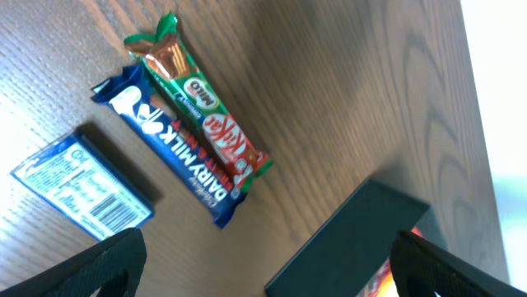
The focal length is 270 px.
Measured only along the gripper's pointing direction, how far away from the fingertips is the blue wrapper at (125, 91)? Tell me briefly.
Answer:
9.9 cm in the pointing direction.
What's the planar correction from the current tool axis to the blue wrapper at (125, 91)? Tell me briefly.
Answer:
About 8.9 cm left and 3.0 cm up.
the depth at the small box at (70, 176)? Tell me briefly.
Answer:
It's about 16.2 cm away.
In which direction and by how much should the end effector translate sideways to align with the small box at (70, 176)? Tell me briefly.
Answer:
11.8 cm left, roughly.
